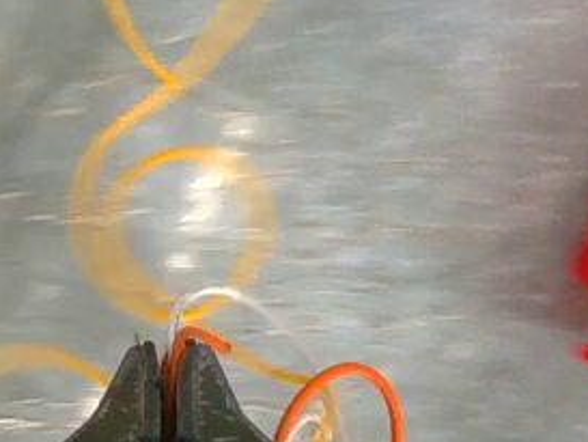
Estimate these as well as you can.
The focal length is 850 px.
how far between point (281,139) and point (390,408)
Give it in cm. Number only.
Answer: 11.6
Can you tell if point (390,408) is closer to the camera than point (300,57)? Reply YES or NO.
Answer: NO
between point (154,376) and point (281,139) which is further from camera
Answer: point (281,139)
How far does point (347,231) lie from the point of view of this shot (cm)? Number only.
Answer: 25.5
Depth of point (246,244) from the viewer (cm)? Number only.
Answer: 23.4
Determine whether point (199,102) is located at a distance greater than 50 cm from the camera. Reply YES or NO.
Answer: NO
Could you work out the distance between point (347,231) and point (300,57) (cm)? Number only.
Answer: 5.8
